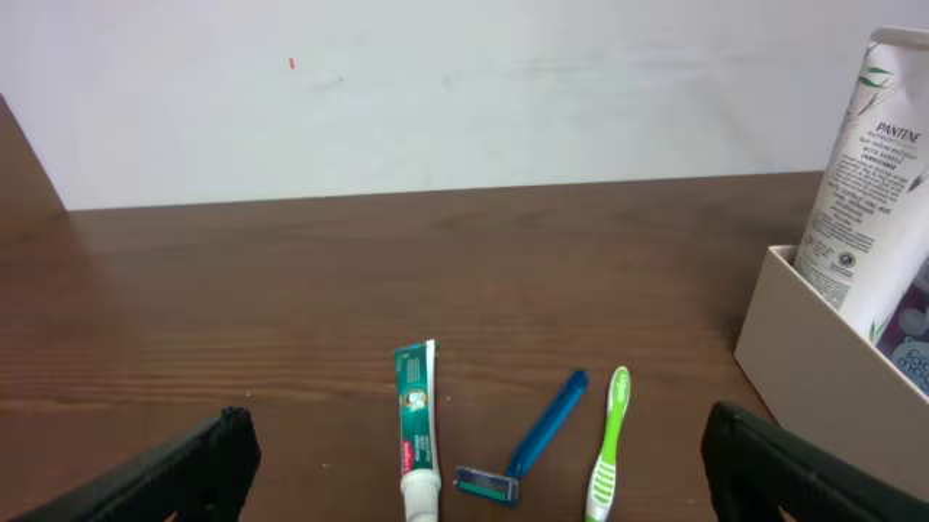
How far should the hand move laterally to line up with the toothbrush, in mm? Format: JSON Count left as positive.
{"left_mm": -72}
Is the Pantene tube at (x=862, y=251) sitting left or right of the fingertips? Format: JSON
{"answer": "right"}
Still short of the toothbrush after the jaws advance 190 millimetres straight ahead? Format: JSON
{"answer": false}
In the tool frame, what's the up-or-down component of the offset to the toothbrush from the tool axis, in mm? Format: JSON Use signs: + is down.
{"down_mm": 147}
